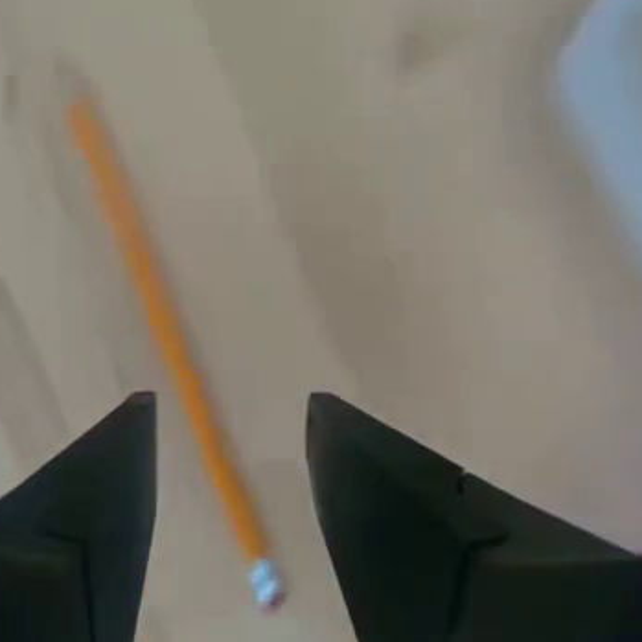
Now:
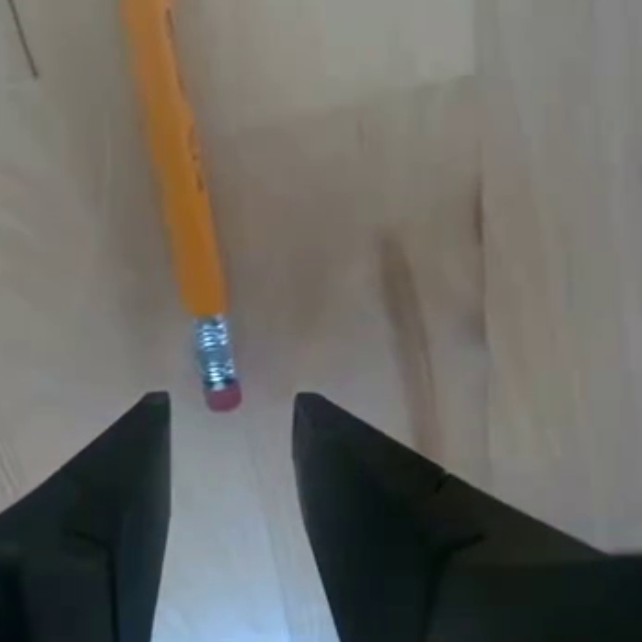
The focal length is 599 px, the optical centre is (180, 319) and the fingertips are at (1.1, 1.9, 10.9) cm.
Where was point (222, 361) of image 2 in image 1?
[273, 586]
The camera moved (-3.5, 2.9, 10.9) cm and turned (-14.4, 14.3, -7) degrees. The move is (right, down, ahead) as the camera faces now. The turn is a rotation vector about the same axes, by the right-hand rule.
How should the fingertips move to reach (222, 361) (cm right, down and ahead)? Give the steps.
In image 1: (273, 586)
Lens distortion: small
Corrected for the turn = (273, 586) rotated by (14.4, -14.3, 7) degrees = (99, 420)
Disparity in x = 99 - 222 = -123 px
Pixels from centre = 99 - 180 = -81 px
Depth = (focal length * move right - pixels from centre * move ahead) / disparity = (599 * (-3.5) - (-81) * 10.9) / (-123) = (-2096.5 - (-882.9)) / (-123) = -1213.6 / (-123) = 9.9 cm
Right of the camera = (x - centre x) * depth / focal length = (222 - 180) * 9.9 / 599 = 0.7 cm
Down from the camera = (y - centre y) * depth / focal length = (361 - 319) * 9.9 / 599 = 0.7 cm
From the fingertips = (right, down, depth) - fingertips = (0.7, 0.7, 9.9) - (1.1, 1.9, 10.9) = (-0.4, -1.2, -1.0) cm
Would the fingertips close on that exact spot? maybe
